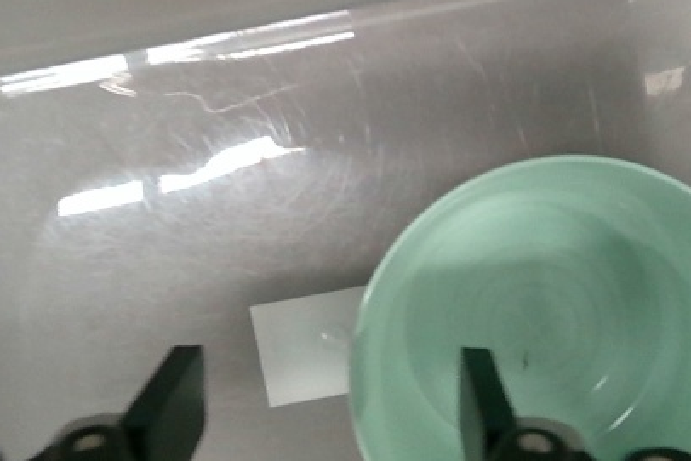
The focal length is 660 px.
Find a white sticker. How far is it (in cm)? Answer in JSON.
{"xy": [305, 349], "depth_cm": 22.7}
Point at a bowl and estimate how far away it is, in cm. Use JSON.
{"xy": [586, 303], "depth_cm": 22.3}
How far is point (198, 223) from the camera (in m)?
0.226
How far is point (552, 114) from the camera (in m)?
0.222
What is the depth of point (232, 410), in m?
0.228
